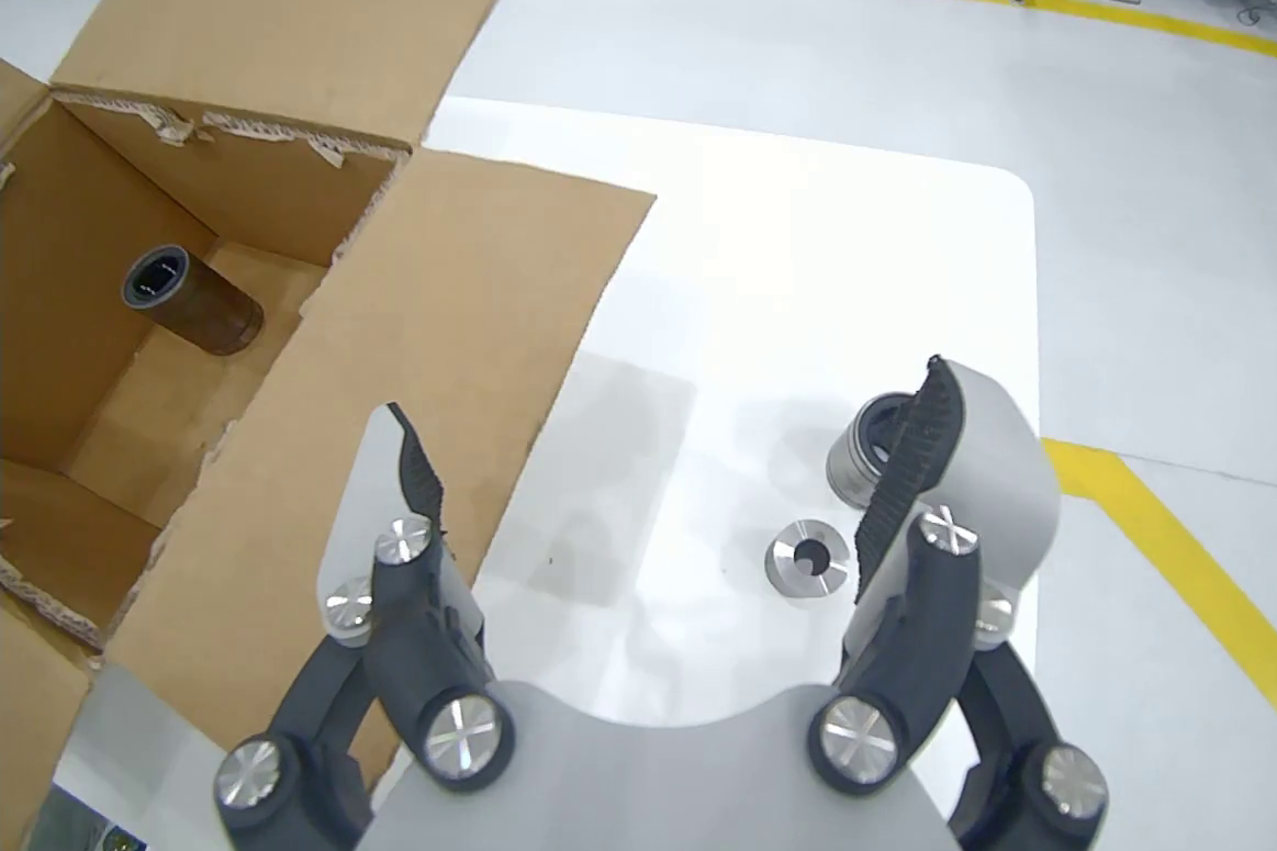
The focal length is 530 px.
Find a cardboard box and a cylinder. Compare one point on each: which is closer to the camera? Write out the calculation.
Cardboard box: pixel (246, 96), depth ≈ 25.6 cm
Cylinder: pixel (172, 289), depth ≈ 32.1 cm
Depths: 25.6 < 32.1
Closer: cardboard box
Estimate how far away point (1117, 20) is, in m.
1.425
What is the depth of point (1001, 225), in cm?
39.0
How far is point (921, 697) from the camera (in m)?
0.065
